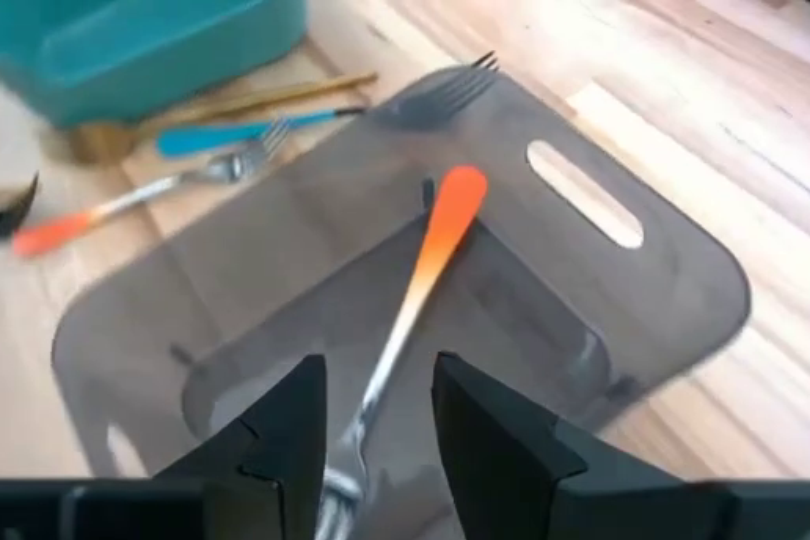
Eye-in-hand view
How far off is the blue fork at <223, 138> from the fingertips in each gripper direction?
A: 8.0 cm to the left, then 2.9 cm up, then 22.8 cm forward
B: 8.0 cm to the right, then 2.9 cm up, then 22.8 cm forward
C: 8.0 cm to the right, then 2.9 cm down, then 22.8 cm forward
D: 8.0 cm to the left, then 2.9 cm down, then 22.8 cm forward
-> A
Within 2 cm, is the end effector aimed at the orange fork at <412, 299>?
A: Yes
B: No
-> B
Should the TCP slide left or right to align with the grey tray at <623, 338>?
A: left
B: right
-> B
How far forward until the jaws are level with the orange fork at <412, 299>?
A: 20.2 cm
B: 11.9 cm
-> B
remaining end effector advance to the grey tray at <623, 338>?
A: 46.8 cm
B: 22.8 cm
C: 11.1 cm
D: 96.0 cm
-> C
